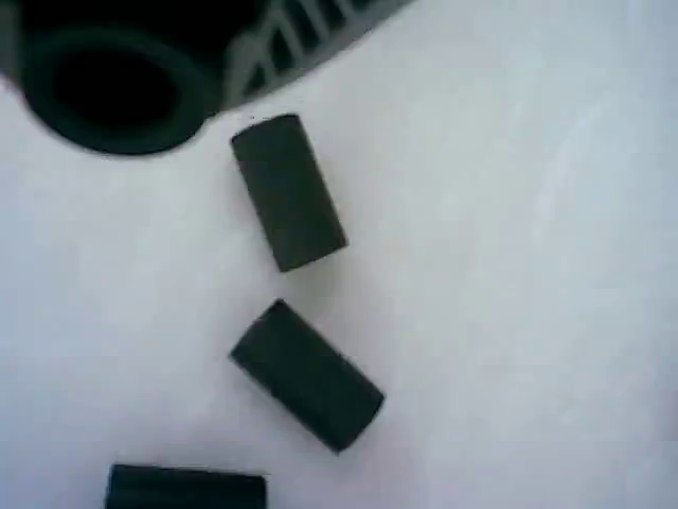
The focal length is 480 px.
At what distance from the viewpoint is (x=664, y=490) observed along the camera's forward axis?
0.910 ft

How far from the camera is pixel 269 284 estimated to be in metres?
0.279

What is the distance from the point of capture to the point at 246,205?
0.906 ft

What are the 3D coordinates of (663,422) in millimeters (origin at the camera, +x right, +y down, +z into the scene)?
(189, 100, 275)

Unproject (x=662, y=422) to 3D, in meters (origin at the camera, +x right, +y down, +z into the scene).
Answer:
(0.189, 0.100, 0.275)

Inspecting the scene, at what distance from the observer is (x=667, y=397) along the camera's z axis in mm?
273

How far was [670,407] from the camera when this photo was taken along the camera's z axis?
0.898 ft

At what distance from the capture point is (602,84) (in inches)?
10.37

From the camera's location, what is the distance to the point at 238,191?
10.85 inches

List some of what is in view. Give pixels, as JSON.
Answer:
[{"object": "sleeve", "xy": [288, 193]}]

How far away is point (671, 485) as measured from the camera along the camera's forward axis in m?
0.277
